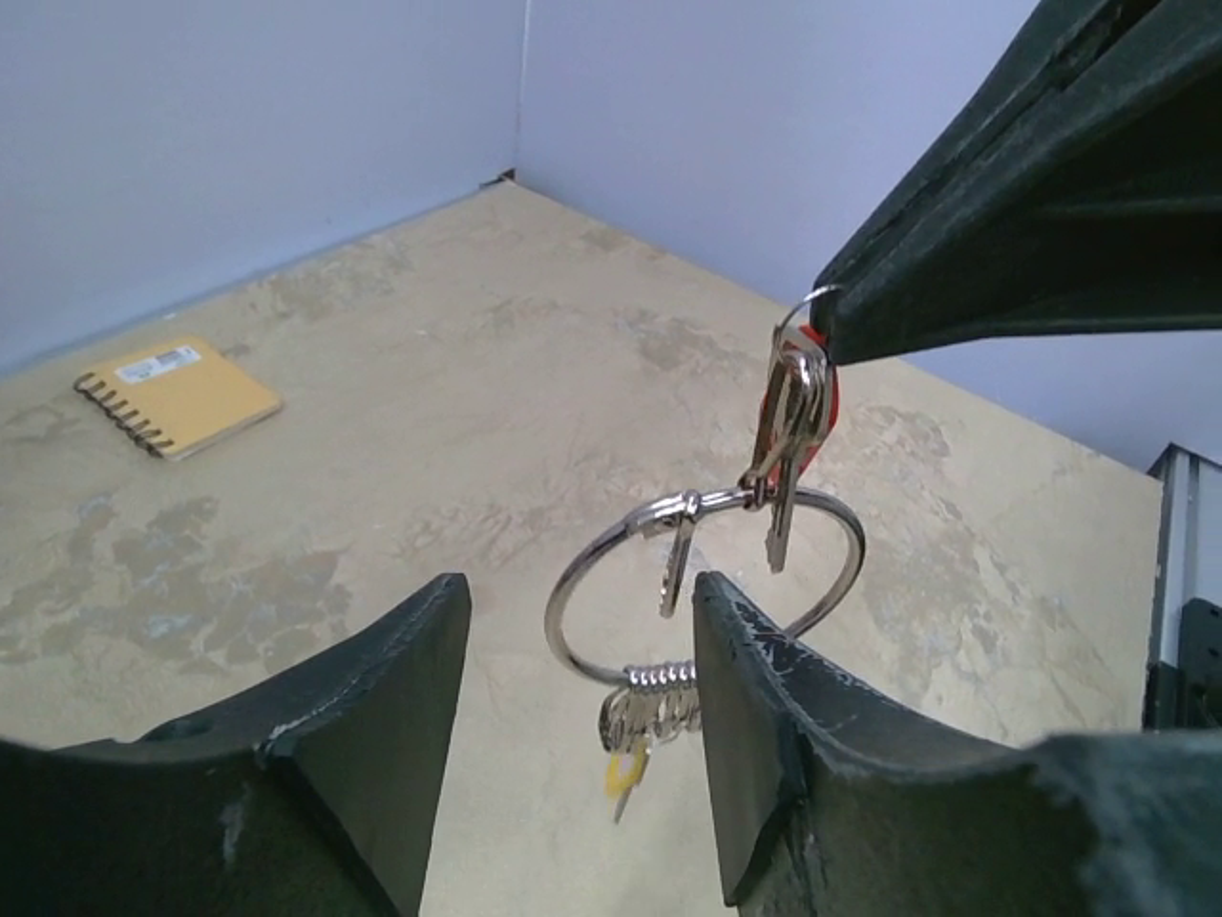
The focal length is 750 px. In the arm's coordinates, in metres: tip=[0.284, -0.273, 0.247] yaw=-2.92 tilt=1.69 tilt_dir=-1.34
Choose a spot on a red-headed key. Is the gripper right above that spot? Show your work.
Red-headed key: pixel (814, 425)
Where the gripper would land: below the image
Offset right in the image: about 0.038 m
Offset up in the image: about 0.011 m
Image right, in the arm's axes = (cos(yaw), sin(yaw)) = (cos(-2.92), sin(-2.92)) = (-0.976, -0.220)
Image up, in the arm's axes = (-sin(yaw), cos(yaw)) = (0.220, -0.976)
Move = offset right * image right + offset up * image up = 0.038 * (-0.976, -0.220) + 0.011 * (0.220, -0.976) = (-0.035, -0.019) m
Goal = tip + move = (0.284, -0.273) + (-0.035, -0.019) = (0.249, -0.292) m
Distance to move = sqrt((-0.035)^2 + (-0.019)^2) = 0.040 m
Lined up (within 0.02 m)? 0.040 >= 0.02, so no
